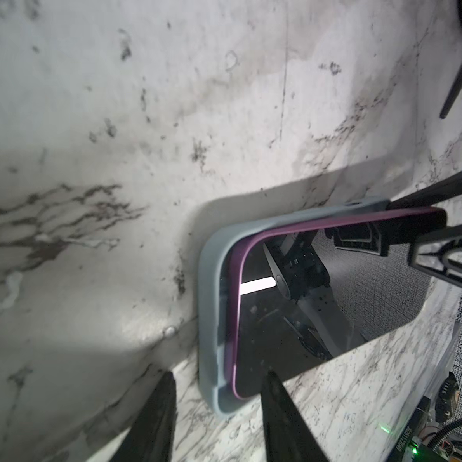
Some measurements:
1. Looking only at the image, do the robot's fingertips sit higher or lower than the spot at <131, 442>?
In the image, the robot's fingertips appear higher than the spot at <131, 442>.
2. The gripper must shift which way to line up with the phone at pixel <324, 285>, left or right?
It's right for the phone at pixel <324, 285>.
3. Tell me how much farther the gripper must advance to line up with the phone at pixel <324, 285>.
About 4 centimetres along the axis.
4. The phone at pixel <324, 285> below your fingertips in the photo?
No.
